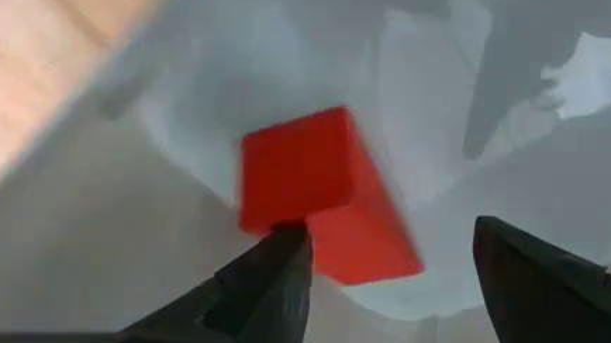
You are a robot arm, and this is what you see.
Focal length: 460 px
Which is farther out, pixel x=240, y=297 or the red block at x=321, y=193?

the red block at x=321, y=193

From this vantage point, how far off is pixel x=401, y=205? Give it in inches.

5.2in

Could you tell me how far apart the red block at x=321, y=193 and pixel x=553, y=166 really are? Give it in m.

0.062m

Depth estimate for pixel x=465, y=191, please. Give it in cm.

12.5cm

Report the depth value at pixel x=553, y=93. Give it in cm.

10.2cm

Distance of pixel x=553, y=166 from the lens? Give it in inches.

4.5in

